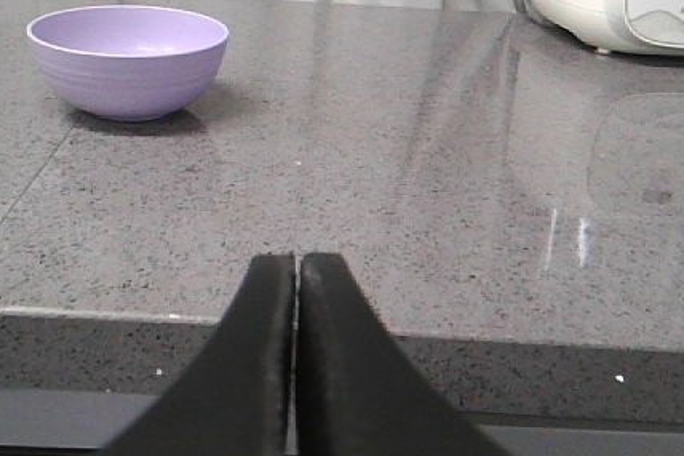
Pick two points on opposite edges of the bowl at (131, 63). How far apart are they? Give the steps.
True span ≈ 11.5 cm
Opposite edges: (37, 63), (219, 63)
Span in the image = 219 - 37 = 182 px
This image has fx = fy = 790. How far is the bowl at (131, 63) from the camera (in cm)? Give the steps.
Depth = focal length · true span / span in the image = 790 · 11.5 / 182 = 49.9 cm
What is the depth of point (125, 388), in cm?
34.4
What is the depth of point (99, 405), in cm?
36.2
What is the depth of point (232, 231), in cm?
40.6
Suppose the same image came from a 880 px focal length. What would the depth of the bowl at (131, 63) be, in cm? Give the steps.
Depth = focal length · true span / span in the image = 880 · 11.5 / 182 = 55.6 cm
